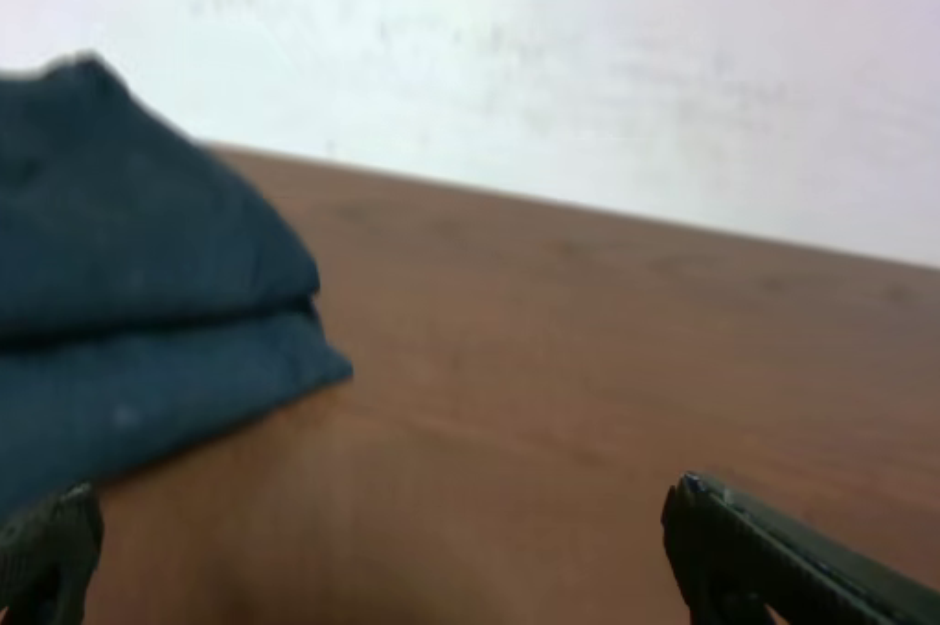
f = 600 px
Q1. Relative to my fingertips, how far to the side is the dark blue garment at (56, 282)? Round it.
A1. 12 cm to the left

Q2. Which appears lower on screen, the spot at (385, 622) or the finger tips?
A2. The spot at (385, 622)

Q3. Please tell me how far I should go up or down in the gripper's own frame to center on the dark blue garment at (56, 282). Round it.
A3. 2 cm down

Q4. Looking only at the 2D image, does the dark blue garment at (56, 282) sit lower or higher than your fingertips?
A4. Higher

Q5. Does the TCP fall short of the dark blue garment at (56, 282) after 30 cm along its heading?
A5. No

